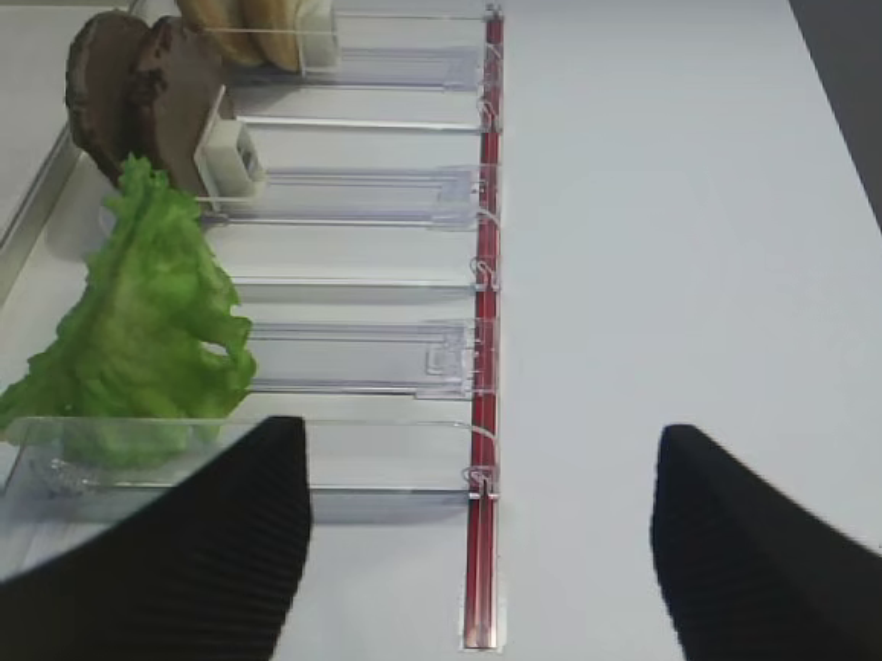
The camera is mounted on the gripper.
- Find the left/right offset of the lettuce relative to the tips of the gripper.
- 5.0 inches left
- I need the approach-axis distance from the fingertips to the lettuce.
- about 6.0 inches
